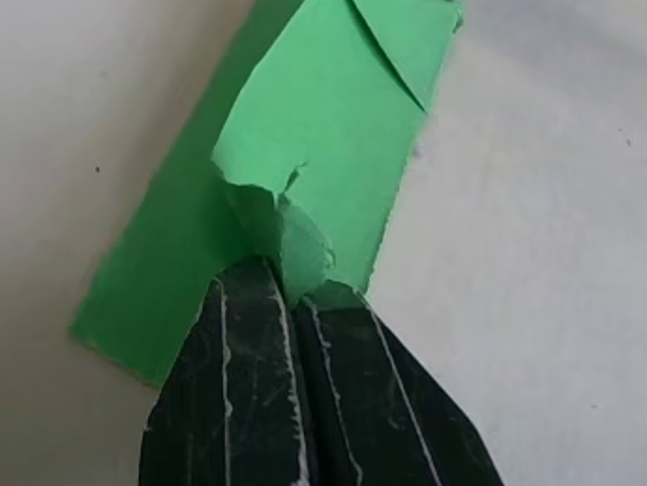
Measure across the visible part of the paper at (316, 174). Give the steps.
Physical size ≈ 3.5 cm
Endpoints: (197, 105), (385, 214)
Size in pixels = √((385 − 197)² + (214 − 105)²) = 217 px
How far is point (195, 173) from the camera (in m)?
0.110
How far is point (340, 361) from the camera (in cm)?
7.3
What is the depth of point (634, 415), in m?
0.123
